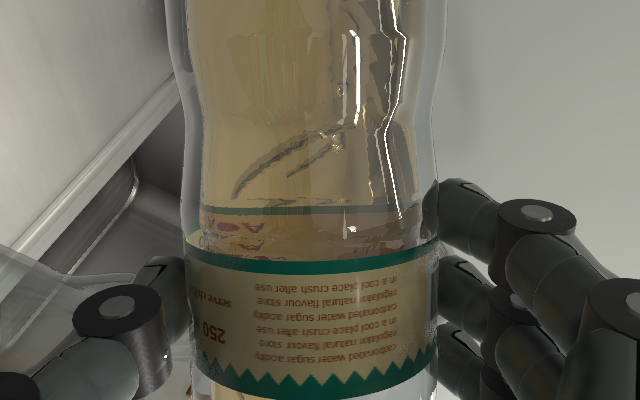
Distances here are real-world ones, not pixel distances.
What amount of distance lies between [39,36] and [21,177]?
0.090 meters

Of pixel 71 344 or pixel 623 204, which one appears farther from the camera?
pixel 623 204

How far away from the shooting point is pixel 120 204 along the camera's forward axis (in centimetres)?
86.8

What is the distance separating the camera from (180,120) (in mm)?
691

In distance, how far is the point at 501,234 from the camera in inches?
3.65

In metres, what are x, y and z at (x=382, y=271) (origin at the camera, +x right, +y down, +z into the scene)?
(0.011, 0.013, 0.093)

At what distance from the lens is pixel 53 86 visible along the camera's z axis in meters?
0.299

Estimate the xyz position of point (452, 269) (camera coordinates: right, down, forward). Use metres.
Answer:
(0.029, 0.015, 0.113)

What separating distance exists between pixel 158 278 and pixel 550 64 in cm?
52.8

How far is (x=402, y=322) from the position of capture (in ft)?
0.319

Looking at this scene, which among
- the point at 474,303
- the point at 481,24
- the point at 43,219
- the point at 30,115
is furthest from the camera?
the point at 481,24

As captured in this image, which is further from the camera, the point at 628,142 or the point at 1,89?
the point at 628,142

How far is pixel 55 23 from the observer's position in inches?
10.89

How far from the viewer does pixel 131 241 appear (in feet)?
2.835

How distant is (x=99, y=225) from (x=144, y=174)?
0.109 m

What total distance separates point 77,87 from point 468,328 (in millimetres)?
297

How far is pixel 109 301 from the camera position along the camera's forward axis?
10.0cm

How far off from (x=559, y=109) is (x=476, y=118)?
0.095 m

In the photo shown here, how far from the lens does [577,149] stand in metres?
0.599

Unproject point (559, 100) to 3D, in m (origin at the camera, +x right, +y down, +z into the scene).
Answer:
(0.260, -0.108, 0.560)

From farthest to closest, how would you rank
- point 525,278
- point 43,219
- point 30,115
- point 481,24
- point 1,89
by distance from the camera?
point 481,24 → point 43,219 → point 30,115 → point 1,89 → point 525,278

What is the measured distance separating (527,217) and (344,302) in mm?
36

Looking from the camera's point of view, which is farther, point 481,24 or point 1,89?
point 481,24
